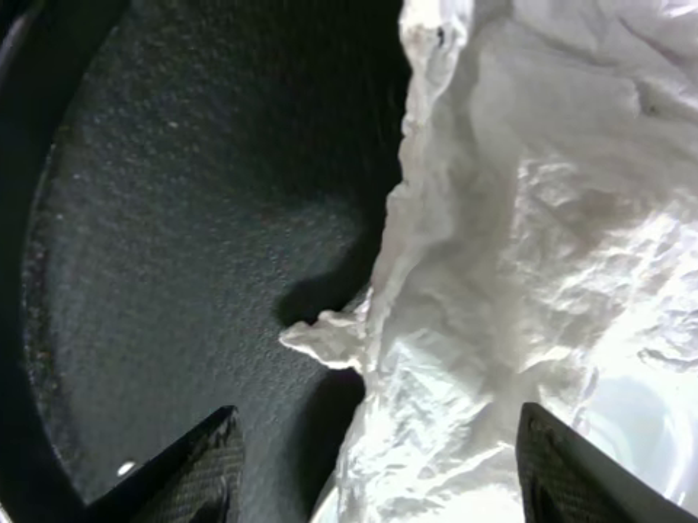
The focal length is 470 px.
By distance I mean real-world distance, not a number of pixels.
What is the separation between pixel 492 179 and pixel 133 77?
8.9cm

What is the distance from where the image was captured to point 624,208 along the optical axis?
0.260ft

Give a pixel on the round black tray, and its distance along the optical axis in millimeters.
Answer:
(166,218), 132 millimeters

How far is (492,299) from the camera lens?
3.64 inches

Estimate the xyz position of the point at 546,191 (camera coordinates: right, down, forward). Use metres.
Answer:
(0.036, -0.013, 0.083)

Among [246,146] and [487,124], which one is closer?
[487,124]

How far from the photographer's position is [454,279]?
9.5cm

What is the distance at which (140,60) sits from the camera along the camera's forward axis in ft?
0.379

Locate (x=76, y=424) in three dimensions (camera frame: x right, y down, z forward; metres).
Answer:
(-0.087, 0.052, 0.156)

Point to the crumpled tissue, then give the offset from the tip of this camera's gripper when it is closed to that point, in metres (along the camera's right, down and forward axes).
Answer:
(573, 218), offset (0.034, -0.042, -0.012)

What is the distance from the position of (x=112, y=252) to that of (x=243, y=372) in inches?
2.12

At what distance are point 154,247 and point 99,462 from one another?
0.082m

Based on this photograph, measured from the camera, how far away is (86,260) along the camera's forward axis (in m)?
0.135

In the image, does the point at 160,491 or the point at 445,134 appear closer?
the point at 160,491

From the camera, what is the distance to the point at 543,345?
0.293 ft

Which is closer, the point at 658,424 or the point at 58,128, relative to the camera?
the point at 58,128

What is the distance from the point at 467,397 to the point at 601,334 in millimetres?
30

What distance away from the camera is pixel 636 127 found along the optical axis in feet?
0.273

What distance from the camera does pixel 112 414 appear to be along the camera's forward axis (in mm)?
156
